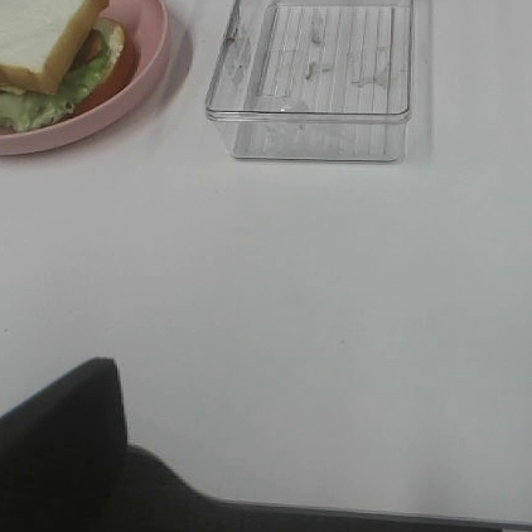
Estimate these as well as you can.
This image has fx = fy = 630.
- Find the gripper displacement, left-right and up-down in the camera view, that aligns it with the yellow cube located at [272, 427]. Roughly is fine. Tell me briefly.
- I can't see the yellow cube here.
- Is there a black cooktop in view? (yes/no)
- no
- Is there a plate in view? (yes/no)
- yes
